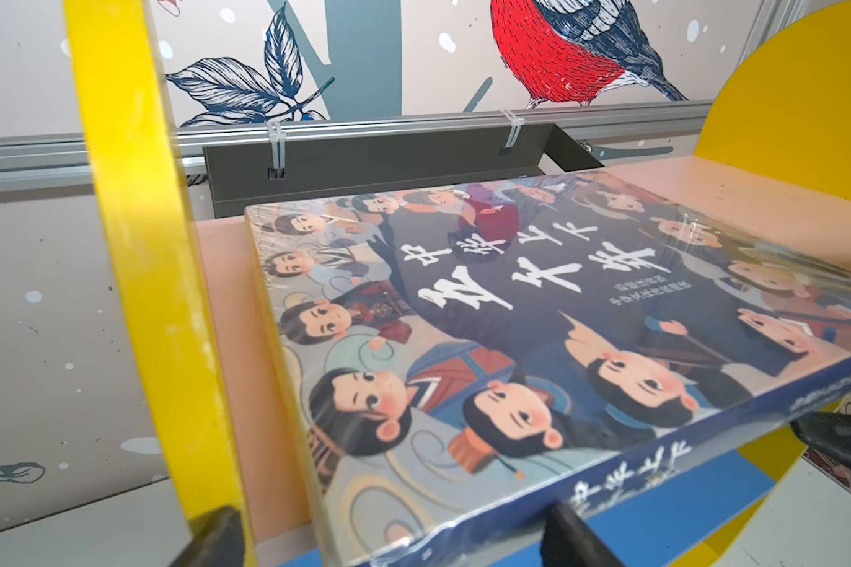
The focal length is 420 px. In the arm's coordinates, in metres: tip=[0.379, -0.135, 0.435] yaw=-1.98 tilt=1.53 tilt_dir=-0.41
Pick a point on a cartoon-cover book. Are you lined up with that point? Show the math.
Cartoon-cover book: at (538, 339)
Where the gripper would land if lowered straight down: (386, 526)
Offset right in the image: about 0.048 m
Offset up in the image: about 0.049 m
Image right, in the arm's axes = (cos(yaw), sin(yaw)) = (cos(-1.98), sin(-1.98)) = (-0.398, -0.917)
Image up, in the arm's axes = (-sin(yaw), cos(yaw)) = (0.917, -0.398)
Move = offset right * image right + offset up * image up = 0.048 * (-0.398, -0.917) + 0.049 * (0.917, -0.398) = (0.026, -0.064) m
Goal = tip + move = (0.379, -0.135) + (0.026, -0.064) = (0.405, -0.199) m
Distance to move = sqrt(0.026^2 + (-0.064)^2) = 0.069 m
Lined up (within 0.02 m)? 0.069 >= 0.02, so no
